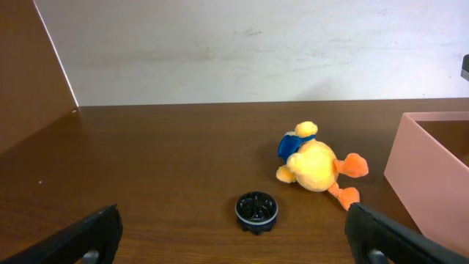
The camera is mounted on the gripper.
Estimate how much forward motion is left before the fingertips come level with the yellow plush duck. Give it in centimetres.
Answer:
About 18.3 centimeters
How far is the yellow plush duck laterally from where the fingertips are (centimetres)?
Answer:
Right: 10.0 centimeters
